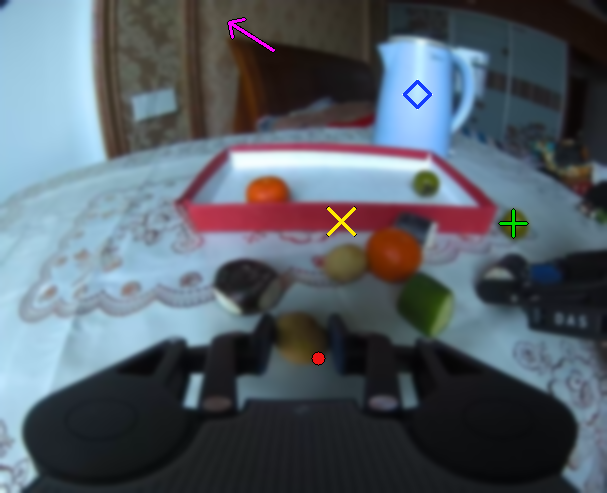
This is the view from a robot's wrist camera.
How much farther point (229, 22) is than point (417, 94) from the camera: 54.3 centimeters.
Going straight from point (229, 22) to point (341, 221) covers 126.2 centimeters.
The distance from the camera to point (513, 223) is 25.0 centimeters.
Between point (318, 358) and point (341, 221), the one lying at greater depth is point (341, 221).
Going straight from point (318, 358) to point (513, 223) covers 26.7 centimeters.
